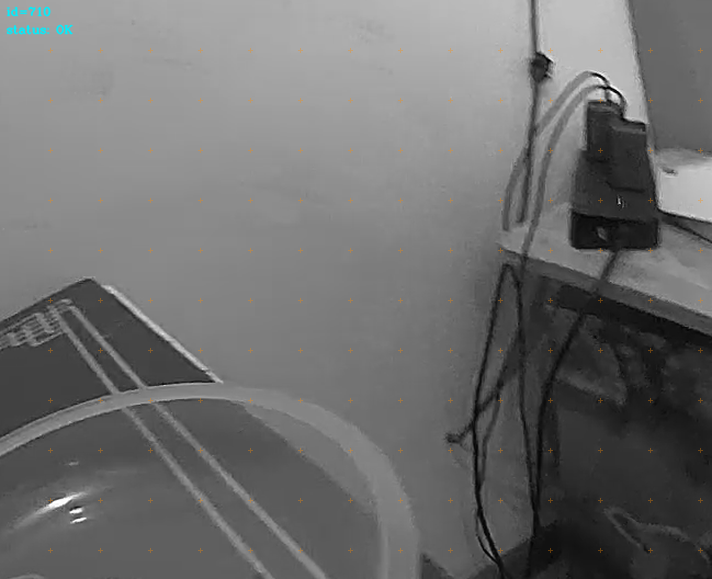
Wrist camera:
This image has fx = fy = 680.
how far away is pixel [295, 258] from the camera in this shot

~26.1 inches

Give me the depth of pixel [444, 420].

~31.8 inches

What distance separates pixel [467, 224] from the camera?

~30.0 inches

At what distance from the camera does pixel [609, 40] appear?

~32.7 inches

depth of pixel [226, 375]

~25.6 inches

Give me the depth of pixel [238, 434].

~10.4 inches

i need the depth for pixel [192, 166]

~23.4 inches

